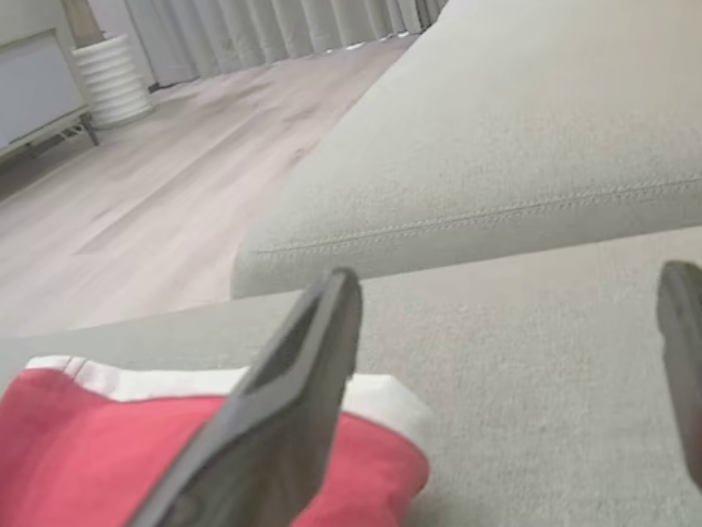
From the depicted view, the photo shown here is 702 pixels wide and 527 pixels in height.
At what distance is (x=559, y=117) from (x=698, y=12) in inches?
17.44

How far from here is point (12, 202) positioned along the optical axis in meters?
2.752

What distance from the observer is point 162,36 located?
422.3 cm

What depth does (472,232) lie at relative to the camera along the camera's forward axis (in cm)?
60.6

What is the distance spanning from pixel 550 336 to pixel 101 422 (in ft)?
0.602

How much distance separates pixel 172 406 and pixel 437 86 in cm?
70.6

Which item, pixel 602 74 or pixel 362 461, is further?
pixel 602 74

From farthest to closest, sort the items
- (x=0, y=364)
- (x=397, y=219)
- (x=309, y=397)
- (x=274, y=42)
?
1. (x=274, y=42)
2. (x=397, y=219)
3. (x=0, y=364)
4. (x=309, y=397)

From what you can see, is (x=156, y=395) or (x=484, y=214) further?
(x=484, y=214)

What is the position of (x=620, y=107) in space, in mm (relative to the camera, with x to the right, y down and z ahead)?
(247, -145, 645)

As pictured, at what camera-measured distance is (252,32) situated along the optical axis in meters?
4.052

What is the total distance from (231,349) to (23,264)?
1.825 meters

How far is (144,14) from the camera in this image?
13.760ft

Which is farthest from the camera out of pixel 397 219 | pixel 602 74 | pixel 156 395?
pixel 602 74

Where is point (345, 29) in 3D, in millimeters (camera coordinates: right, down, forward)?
(-28, -1225, 3885)

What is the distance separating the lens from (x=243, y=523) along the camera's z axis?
3.01 inches

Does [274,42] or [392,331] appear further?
[274,42]

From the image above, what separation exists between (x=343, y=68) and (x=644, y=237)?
306.7cm

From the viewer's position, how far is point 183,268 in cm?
168.0

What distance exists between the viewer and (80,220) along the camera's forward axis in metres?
2.311

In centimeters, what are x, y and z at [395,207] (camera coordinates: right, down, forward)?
(4.0, -4.9, 65.0)

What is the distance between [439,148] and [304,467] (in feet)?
2.073

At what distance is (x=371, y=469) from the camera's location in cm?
23.3
